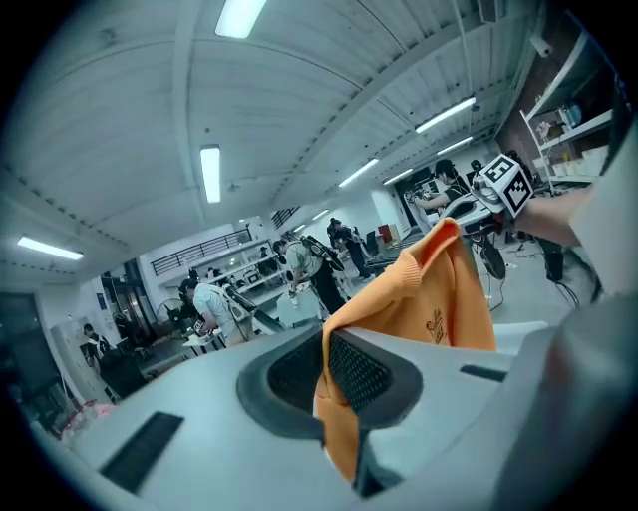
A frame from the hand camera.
> depth from camera for the surface at (277,165)
Use metres. A rough figure will do.
2.4 m.
> From where this photo was taken, how far away is the surface at (403,143)? Use metres. A rough figure will do.
2.8 m.
> Find the depth of the surface at (223,321). Use metres. A rough figure will do.
1.3 m.
> Determine whether the surface at (250,324) is located at a distance greater than 2 m from the camera.
No.
> What is the distance between the camera and the surface at (243,140)? Use metres. A rough figure will do.
1.5 m.
> Give me the depth of the surface at (340,149). Use metres. A rough figure will do.
2.7 m.
> I want to know how far the surface at (277,165) is from the surface at (223,321). Use metres. A rough figure will do.
2.6 m.
> I'd like the distance from the camera to the surface at (200,215). Use metres. A rough figure will do.
2.5 m.
